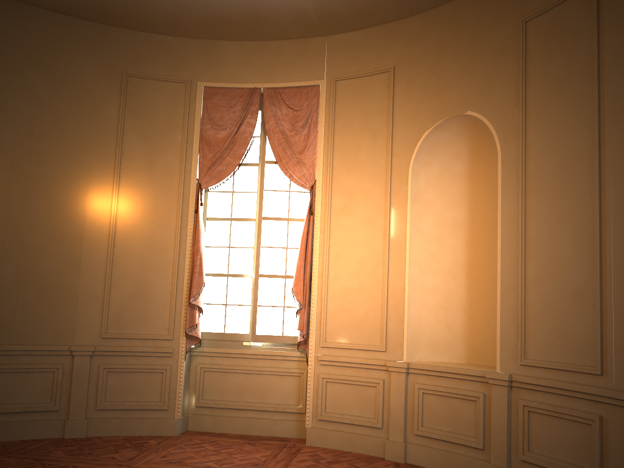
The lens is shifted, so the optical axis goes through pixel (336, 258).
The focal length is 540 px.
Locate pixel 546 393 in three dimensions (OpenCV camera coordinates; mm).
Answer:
(1542, 987, 3969)

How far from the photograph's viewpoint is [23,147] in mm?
5300

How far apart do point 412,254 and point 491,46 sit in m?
1.96

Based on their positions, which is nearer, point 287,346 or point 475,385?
point 475,385

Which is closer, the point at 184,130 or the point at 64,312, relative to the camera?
the point at 64,312

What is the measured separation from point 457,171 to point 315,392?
2595 mm

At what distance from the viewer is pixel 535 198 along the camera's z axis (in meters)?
4.21

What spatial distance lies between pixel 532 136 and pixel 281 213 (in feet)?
8.87

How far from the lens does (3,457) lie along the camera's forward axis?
4520mm

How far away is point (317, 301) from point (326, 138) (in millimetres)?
1701

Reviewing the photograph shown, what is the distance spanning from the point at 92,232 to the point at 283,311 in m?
2.10

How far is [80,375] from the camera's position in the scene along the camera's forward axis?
210 inches

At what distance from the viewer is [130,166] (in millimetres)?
5699

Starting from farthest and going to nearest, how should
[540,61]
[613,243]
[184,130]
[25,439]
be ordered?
[184,130] > [25,439] > [540,61] > [613,243]

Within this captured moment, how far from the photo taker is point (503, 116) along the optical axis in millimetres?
4540

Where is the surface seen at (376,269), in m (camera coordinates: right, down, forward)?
(0.39, 0.10, 5.25)

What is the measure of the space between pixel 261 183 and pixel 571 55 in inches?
127

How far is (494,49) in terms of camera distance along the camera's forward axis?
467 centimetres

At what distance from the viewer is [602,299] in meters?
3.62

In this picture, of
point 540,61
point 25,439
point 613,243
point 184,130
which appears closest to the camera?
point 613,243

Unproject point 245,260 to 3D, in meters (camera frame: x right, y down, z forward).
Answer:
(-1.00, 0.02, 5.92)

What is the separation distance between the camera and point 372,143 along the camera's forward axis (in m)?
5.43

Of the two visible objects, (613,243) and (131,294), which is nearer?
(613,243)
